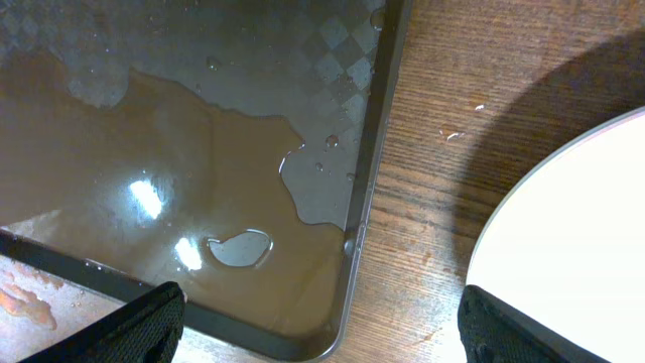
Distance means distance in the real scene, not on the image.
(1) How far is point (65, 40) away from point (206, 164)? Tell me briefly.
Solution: 13.4 centimeters
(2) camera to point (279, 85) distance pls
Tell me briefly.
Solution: Roughly 18.7 centimeters from the viewpoint.
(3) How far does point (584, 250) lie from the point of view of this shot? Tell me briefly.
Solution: 15.7 centimeters from the camera.
